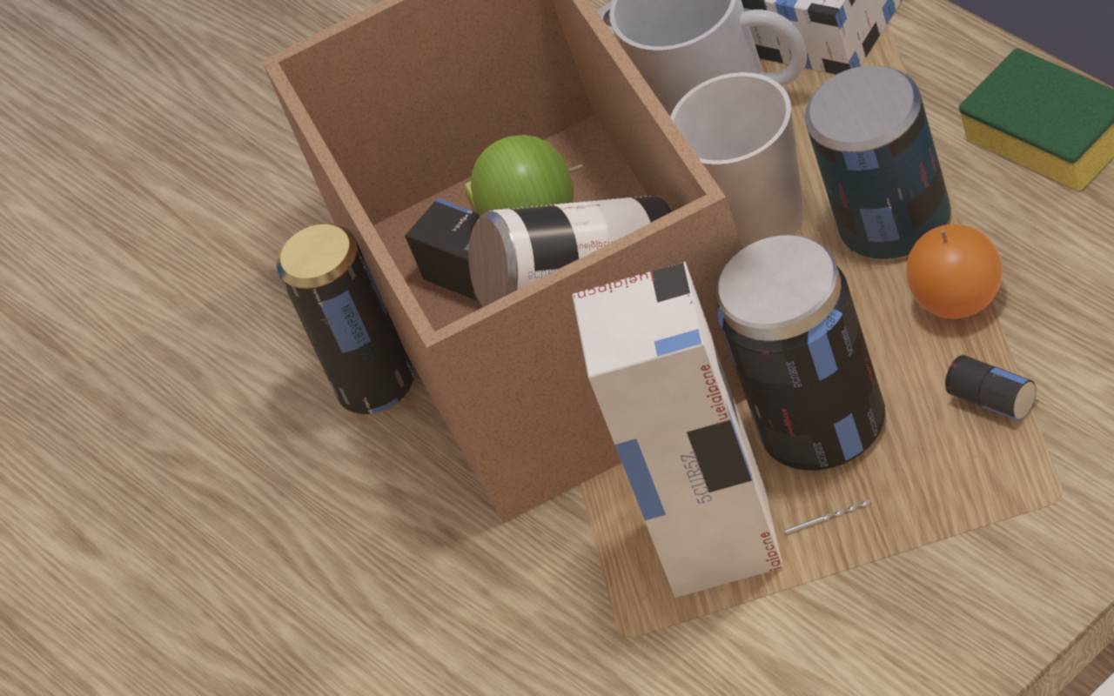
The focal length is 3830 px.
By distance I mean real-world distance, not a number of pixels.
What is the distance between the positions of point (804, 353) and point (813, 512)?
11.7 cm

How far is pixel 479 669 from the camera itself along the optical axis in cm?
231.9

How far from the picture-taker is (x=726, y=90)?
246.6 centimetres

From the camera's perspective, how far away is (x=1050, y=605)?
223.9 cm

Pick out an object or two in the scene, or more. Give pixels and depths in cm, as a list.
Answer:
- can [877,160]: 237.7 cm

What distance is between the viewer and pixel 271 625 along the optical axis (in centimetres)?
238.5

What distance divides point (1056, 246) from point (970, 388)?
0.456 ft

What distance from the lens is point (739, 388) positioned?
2.395 m

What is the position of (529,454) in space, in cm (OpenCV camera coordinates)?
(-1.7, 6.6, 236.0)

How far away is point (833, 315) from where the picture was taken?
226.6cm

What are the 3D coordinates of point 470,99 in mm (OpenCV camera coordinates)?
(-58, -166, 2552)

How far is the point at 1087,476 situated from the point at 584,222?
343mm

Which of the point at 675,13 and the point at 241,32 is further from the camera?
the point at 241,32

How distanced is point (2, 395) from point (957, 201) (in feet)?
2.148

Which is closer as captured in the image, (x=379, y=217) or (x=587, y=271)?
(x=587, y=271)

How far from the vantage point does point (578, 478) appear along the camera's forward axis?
7.843ft

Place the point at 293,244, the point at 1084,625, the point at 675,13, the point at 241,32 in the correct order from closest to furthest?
the point at 1084,625 → the point at 293,244 → the point at 675,13 → the point at 241,32

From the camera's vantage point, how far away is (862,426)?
7.646 ft
